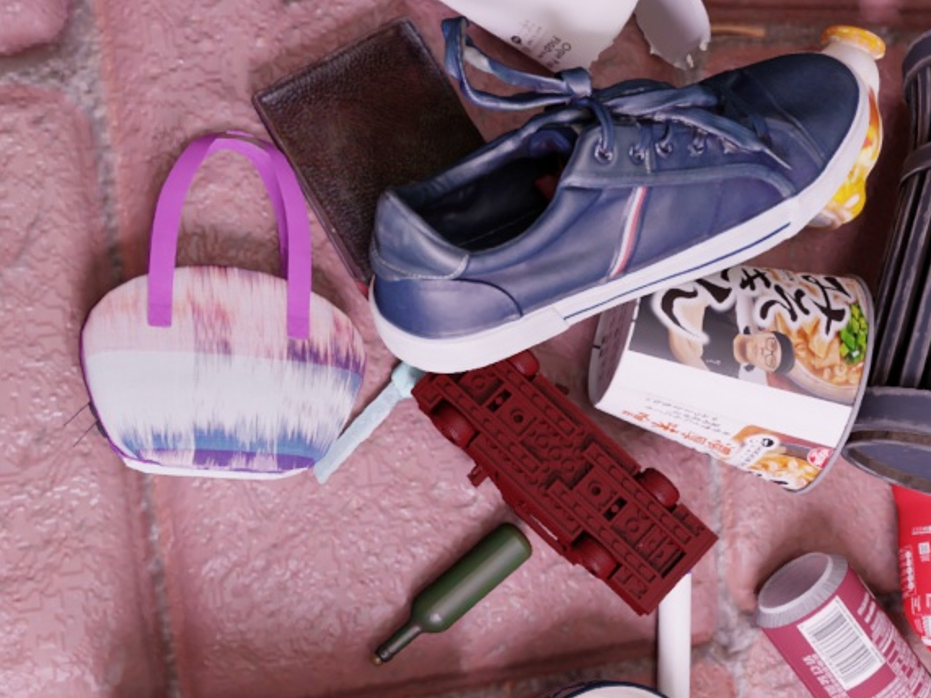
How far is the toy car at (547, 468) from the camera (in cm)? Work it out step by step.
Edge pixels: (428, 376), (666, 596)
Real size across the view ≈ 17.3 cm
Apparent size = √((666 - 428)² + (596 - 376)²) = 324 px
Focal length ≈ 1500 px
Distance from the camera = focal length · real size / apparent size = 1500 · 17.3 / 324 = 80.1 cm
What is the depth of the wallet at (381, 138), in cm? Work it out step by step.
Edge pixels: (256, 93), (369, 281)
Real size across the view ≈ 11.4 cm
Apparent size = √((369 - 256)² + (281 - 93)²) = 219 px
Distance from the camera = focal length · real size / apparent size = 1500 · 11.4 / 219 = 78.1 cm
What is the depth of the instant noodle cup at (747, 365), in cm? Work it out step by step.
Edge pixels: (586, 383), (866, 381)
Real size across the view ≈ 15.1 cm
Apparent size = √((866 - 586)² + (383 - 381)²) = 280 px
Distance from the camera = focal length · real size / apparent size = 1500 · 15.1 / 280 = 80.9 cm
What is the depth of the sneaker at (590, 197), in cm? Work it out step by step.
Edge pixels: (381, 197), (830, 197)
Real size across the view ≈ 22.1 cm
Apparent size = 830 - 381 = 449 px
Distance from the camera = focal length · real size / apparent size = 1500 · 22.1 / 449 = 73.8 cm
